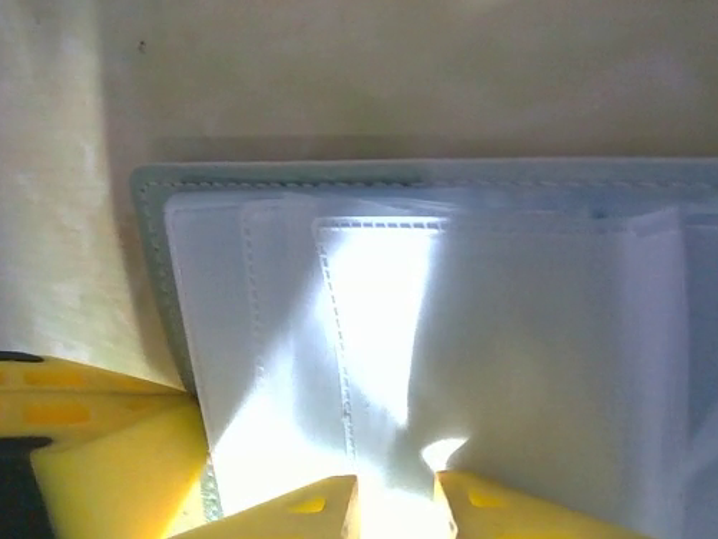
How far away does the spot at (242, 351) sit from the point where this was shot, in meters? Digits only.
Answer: 0.105
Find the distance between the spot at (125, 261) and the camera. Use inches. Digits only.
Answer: 4.9
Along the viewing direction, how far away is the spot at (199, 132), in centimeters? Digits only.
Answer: 10.3
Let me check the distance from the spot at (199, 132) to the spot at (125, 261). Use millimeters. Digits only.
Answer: 38
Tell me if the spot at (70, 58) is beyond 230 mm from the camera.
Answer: no
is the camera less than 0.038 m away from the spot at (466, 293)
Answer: no
